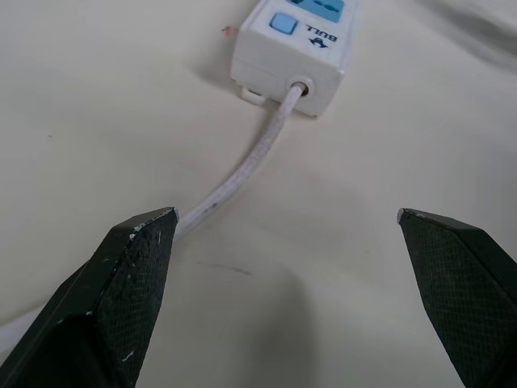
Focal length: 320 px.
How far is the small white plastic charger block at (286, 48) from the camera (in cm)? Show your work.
Real size: about 5.8 cm
Opposite edges: (237, 40), (349, 60)
Size in pixels = sqrt((349 - 237)^2 + (60 - 40)^2) = 114 px
Distance from the camera = focal length * real size / size in pixels = 320 * 5.8 / 114 = 16.3 cm
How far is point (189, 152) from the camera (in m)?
0.144
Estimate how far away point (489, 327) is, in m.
0.062
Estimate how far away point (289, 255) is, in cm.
12.9
